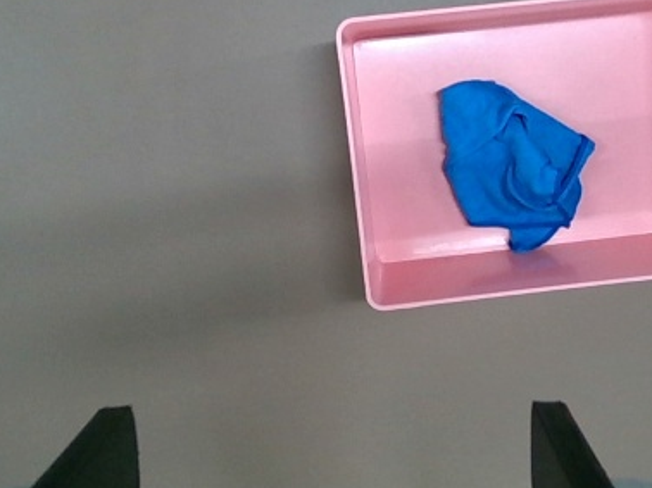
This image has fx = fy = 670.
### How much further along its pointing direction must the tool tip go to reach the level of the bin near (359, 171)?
~44.0 cm.

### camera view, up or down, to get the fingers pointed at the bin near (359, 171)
Up.

